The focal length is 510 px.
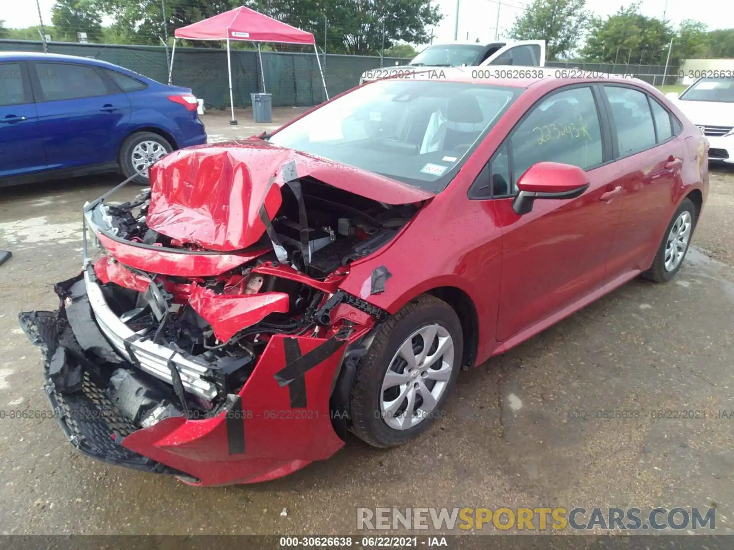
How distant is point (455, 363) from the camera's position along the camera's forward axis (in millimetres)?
2545

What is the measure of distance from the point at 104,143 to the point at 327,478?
568 centimetres

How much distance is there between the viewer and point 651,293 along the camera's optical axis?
4176 mm

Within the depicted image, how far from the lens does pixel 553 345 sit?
337 centimetres

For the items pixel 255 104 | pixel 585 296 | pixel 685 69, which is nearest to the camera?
pixel 585 296

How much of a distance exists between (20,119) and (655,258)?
6595 mm

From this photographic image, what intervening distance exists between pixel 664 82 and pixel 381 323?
4249 cm

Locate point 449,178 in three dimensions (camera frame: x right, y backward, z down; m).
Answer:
(0.39, -2.42, -0.46)

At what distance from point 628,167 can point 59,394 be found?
132 inches

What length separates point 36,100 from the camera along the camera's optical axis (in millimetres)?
5832

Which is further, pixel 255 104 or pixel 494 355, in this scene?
pixel 255 104

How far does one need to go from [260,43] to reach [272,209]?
15052 millimetres

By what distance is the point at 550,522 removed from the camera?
2.10 m

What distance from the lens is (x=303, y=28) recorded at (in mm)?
27000

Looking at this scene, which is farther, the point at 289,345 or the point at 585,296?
the point at 585,296

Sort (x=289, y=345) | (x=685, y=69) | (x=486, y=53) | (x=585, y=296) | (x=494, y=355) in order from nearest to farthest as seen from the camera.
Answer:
(x=289, y=345) < (x=494, y=355) < (x=585, y=296) < (x=486, y=53) < (x=685, y=69)

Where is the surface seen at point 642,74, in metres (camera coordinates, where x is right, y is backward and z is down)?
(18.62, -34.31, -13.58)

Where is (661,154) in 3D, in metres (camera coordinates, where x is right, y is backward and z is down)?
(2.09, -3.59, -0.86)

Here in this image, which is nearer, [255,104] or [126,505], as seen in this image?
[126,505]

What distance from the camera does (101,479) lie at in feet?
7.34

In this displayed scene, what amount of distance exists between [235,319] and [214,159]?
93 cm

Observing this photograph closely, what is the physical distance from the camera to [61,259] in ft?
14.6

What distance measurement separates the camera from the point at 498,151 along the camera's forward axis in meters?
2.54
